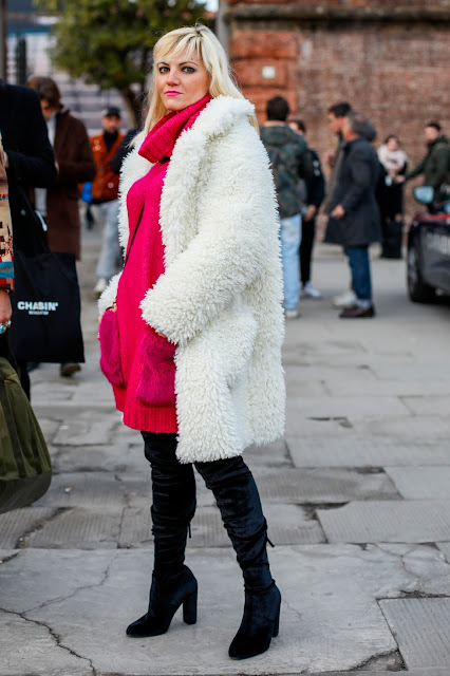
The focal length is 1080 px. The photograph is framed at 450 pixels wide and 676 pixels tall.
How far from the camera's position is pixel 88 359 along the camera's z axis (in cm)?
822

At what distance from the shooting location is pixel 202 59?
315 cm

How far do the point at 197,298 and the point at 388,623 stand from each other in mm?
1244

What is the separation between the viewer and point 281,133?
31.7ft

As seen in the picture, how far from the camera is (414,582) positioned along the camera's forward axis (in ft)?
12.3

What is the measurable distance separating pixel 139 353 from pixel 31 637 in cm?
97

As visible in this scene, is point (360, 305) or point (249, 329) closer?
point (249, 329)

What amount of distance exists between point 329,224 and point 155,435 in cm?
724

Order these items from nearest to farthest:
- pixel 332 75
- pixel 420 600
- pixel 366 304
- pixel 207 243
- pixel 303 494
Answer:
pixel 207 243 → pixel 420 600 → pixel 303 494 → pixel 366 304 → pixel 332 75

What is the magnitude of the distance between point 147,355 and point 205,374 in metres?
0.18

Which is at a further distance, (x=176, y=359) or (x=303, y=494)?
(x=303, y=494)

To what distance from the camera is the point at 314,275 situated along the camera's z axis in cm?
1405

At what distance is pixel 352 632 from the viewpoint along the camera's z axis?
334 cm

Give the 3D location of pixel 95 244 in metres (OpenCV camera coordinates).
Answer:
(-2.31, -1.67, 19.34)

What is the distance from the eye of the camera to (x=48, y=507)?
15.3ft

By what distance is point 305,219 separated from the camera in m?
11.3

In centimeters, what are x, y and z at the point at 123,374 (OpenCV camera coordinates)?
(-30, 11, 321)

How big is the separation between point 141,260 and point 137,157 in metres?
0.41

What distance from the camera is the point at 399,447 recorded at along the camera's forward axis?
18.4ft

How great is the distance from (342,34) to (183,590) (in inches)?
680

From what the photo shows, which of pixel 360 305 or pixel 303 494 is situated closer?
pixel 303 494

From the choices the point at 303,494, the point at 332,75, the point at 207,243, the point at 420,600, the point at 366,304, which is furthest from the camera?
the point at 332,75

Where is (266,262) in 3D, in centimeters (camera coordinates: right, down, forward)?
(12, -22, 313)
